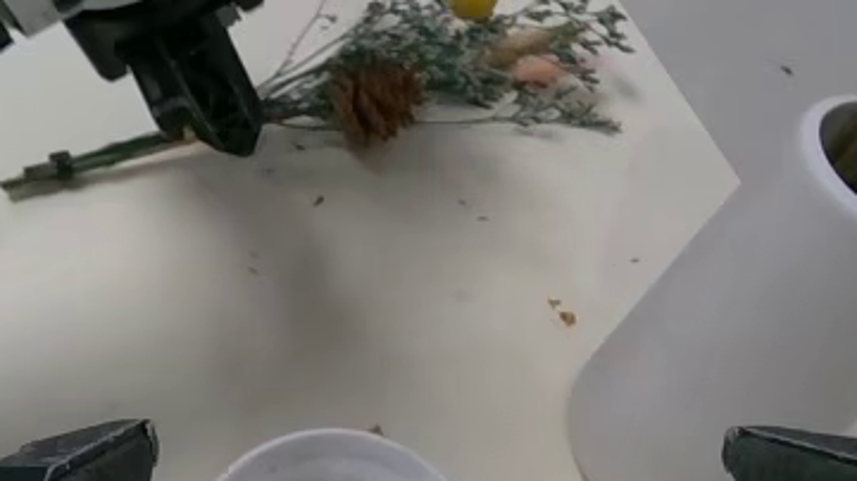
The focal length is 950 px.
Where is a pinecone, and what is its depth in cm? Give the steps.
Pixel: (372, 96)
Edge pixels: (334, 116), (419, 85)
Apparent size = √((419 − 334)² + (116 − 85)²) = 90 px
Physical size ≈ 3.8 cm
Distance = focal length × physical size ÷ apparent size = 950 × 3.8 ÷ 90 = 40.1 cm
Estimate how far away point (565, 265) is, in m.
0.382
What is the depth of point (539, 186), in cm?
40.7
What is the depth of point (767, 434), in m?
0.095
